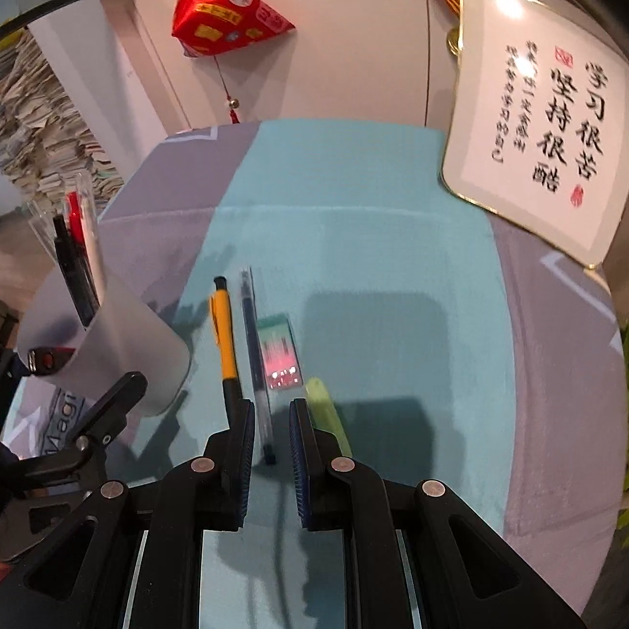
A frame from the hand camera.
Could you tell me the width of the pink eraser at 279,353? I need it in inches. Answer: That'd be about 0.8 in.
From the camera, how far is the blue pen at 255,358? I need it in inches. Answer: The depth is 7.5 in.
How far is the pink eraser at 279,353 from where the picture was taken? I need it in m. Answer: 0.180 m.
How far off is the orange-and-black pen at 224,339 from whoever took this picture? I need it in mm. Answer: Depth: 196 mm.
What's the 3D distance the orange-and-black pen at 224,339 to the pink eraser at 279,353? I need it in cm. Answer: Roughly 4.1 cm.
